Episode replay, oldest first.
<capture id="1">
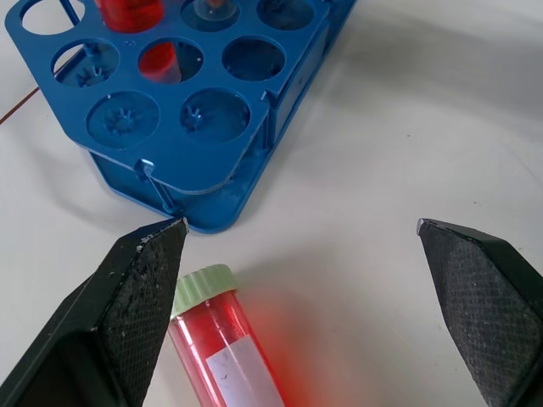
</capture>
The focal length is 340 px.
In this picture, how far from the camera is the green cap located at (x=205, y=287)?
129 mm.
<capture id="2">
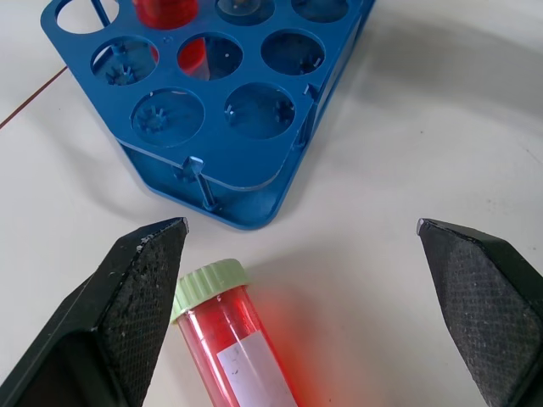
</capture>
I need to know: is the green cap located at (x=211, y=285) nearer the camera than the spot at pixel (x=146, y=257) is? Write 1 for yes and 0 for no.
0
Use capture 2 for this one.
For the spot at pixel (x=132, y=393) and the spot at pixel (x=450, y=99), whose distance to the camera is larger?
The spot at pixel (x=450, y=99).
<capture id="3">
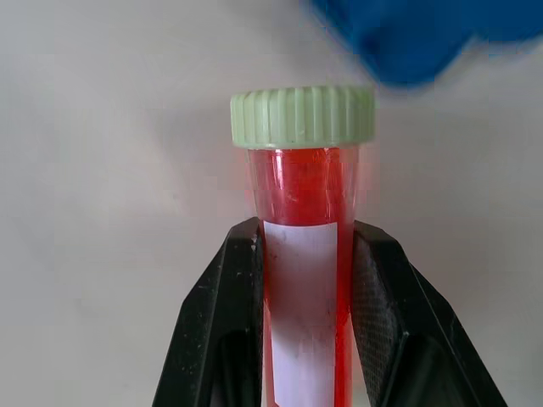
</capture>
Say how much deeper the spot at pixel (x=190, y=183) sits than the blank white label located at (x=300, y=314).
31 mm.
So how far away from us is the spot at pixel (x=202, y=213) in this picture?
118 mm.
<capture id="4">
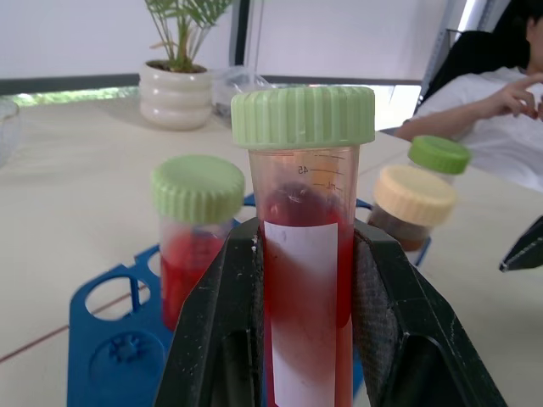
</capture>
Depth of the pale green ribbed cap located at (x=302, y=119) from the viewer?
68 mm.
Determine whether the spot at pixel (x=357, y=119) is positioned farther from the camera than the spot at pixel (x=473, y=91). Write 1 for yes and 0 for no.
0
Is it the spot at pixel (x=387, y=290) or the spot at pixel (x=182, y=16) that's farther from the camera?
The spot at pixel (x=182, y=16).
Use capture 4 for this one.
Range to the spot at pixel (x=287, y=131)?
70 mm.
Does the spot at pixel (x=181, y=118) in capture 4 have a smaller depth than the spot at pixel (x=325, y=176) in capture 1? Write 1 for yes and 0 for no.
0
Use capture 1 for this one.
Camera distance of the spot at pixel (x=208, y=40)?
147 mm.
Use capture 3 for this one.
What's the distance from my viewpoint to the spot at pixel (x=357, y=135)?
77 mm.
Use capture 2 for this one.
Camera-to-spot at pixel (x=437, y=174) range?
182 mm.
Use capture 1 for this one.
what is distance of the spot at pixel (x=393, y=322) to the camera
147 mm.
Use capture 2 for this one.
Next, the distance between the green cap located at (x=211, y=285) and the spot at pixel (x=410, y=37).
205 mm.
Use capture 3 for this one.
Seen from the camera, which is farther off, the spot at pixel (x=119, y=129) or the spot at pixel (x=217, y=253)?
The spot at pixel (x=119, y=129).
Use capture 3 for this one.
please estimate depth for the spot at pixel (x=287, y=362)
92 mm.
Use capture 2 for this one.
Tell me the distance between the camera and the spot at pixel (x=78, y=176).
180 mm.
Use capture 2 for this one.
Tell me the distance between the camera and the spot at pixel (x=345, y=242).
166 mm.
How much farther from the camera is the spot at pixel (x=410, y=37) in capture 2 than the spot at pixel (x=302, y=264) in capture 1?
63 mm.
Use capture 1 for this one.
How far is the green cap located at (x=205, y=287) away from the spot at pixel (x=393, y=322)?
84 mm.
